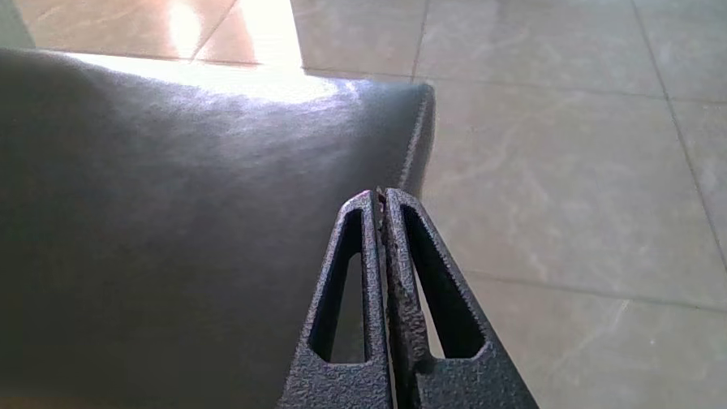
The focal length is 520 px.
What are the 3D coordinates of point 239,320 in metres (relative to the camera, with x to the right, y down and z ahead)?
(-0.047, 0.044, 0.194)

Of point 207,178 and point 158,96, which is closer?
point 207,178

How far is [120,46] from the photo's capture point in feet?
4.87

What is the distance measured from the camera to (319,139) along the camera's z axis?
25.4 centimetres

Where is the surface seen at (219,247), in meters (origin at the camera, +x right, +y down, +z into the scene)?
(-0.060, 0.019, 0.217)

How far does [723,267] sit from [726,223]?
0.371ft

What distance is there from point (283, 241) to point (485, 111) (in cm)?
108.6

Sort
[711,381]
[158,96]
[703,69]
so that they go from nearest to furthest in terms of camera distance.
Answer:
1. [158,96]
2. [711,381]
3. [703,69]

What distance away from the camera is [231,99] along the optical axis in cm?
28.1

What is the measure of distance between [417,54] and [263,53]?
417mm

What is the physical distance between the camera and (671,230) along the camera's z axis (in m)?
0.96

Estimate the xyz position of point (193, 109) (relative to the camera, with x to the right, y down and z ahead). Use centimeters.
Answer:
(-9.1, -5.1, 27.7)

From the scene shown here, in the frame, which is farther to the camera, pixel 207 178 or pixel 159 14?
pixel 159 14

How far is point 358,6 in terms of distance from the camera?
5.269ft

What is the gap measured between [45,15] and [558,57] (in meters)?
1.57

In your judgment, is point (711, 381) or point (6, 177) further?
point (711, 381)

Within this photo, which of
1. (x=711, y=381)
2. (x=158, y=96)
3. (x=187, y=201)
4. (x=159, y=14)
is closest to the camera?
(x=187, y=201)

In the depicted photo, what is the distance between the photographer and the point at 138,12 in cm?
161.9

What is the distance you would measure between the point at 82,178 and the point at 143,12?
1.59 meters

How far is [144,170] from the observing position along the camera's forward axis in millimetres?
248

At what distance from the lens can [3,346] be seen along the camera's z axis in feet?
0.63

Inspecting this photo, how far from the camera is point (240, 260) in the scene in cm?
21.2

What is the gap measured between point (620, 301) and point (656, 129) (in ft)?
1.63
